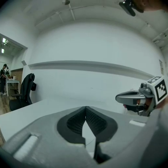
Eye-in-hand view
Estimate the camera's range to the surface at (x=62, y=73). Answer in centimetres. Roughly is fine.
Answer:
Maybe 113 centimetres.
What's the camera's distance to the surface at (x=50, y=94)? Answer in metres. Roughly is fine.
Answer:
Roughly 1.21 metres.
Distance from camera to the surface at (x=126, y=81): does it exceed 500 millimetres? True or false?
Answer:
true
